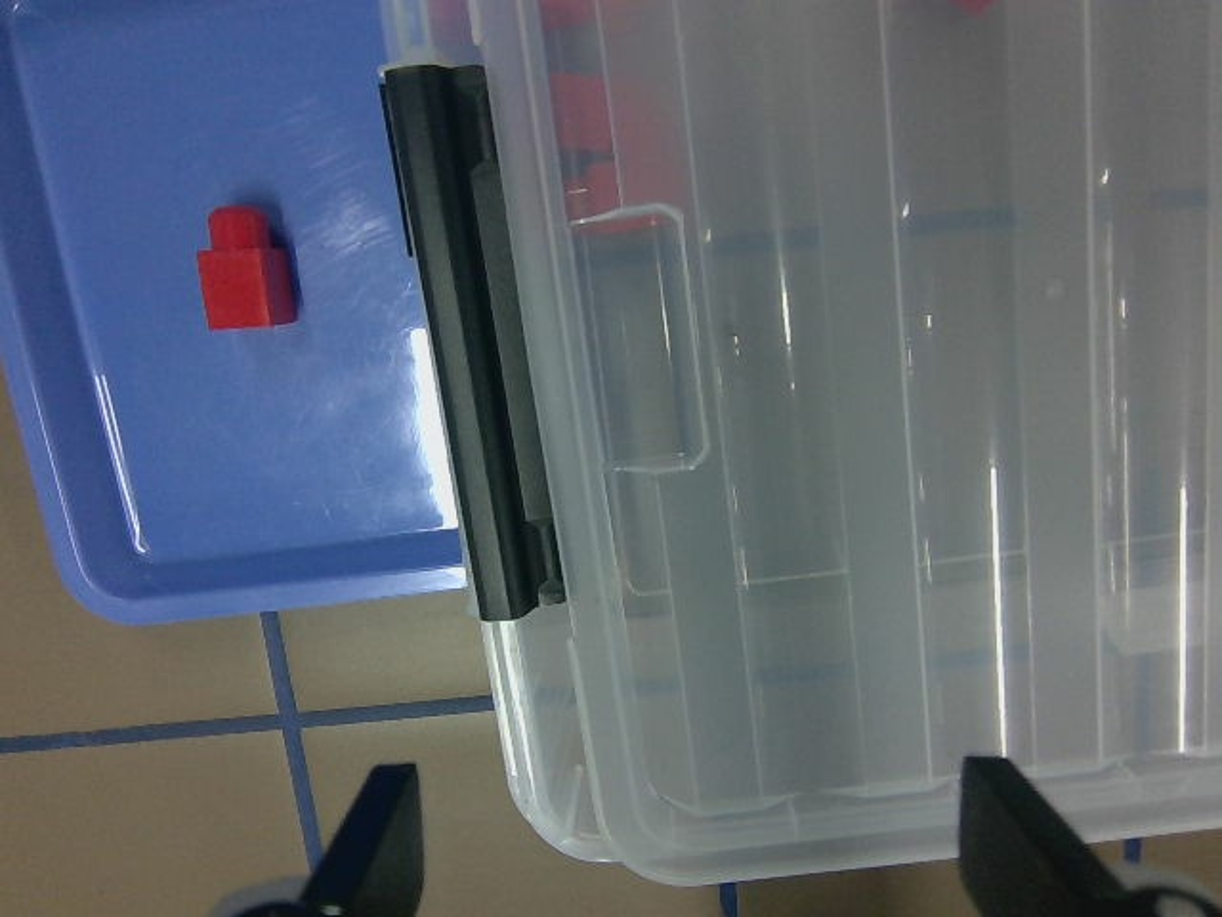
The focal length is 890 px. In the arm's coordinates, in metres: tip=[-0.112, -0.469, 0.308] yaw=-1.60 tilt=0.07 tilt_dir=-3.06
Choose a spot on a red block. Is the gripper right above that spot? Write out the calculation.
Red block: at (243, 272)
Going straight down, the gripper lands at: (639, 465)
Offset right in the image ≈ -0.184 m
Offset up in the image ≈ 0.103 m
Image right, in the arm's axes = (cos(yaw), sin(yaw)) = (cos(-1.60), sin(-1.60)) = (-0.029, -1.000)
Image up, in the arm's axes = (-sin(yaw), cos(yaw)) = (1.000, -0.029)
Move = offset right × image right + offset up × image up = -0.184 × (-0.029, -1.000) + 0.103 × (1.000, -0.029) = (0.108, 0.181) m
Goal = tip + move = (-0.112, -0.469) + (0.108, 0.181) = (-0.004, -0.288) m
Length of the move = √(0.108² + 0.181²) = 0.211 m
Lined up (within 0.02 m)? 0.211 ≥ 0.02, so no
